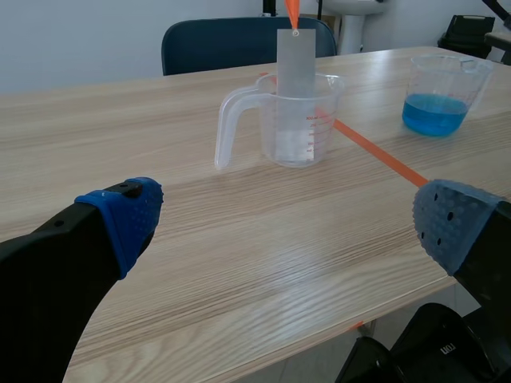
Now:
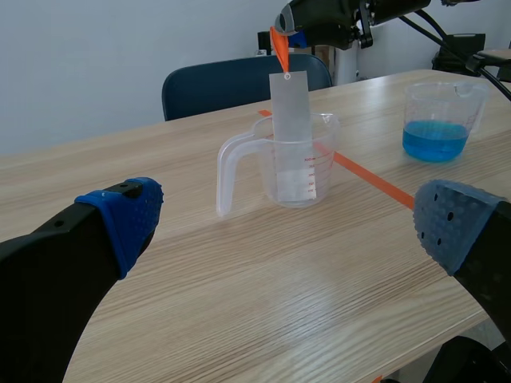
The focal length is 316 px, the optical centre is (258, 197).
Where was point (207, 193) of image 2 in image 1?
[206, 148]
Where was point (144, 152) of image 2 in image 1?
[141, 103]
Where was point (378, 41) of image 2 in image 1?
[387, 14]
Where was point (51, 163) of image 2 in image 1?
[44, 107]
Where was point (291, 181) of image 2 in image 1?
[291, 139]
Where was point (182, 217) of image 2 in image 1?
[180, 168]
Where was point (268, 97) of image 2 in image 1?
[272, 58]
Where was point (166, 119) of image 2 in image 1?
[164, 73]
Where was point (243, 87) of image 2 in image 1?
[245, 47]
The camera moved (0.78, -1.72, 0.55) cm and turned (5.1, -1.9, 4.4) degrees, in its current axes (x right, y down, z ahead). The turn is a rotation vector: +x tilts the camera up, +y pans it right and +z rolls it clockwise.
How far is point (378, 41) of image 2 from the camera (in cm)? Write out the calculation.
Same point in image 1: (387, 14)
Lens distortion: small
With the camera's turn undone = (387, 14) rotated by (-5.1, 1.9, -4.4) degrees = (380, 38)
Disparity in y = 38 - 41 = -3 px, too small to triangulate
Depth by eye ~ 247.7 cm
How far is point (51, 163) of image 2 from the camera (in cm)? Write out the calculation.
Same point in image 1: (44, 107)
Lens distortion: small
With the camera's turn undone = (44, 107) rotated by (-5.1, 1.9, -4.4) degrees = (58, 154)
Disparity in y = 154 - 163 = -9 px, too small to triangulate
Depth by eye ~ 52.3 cm
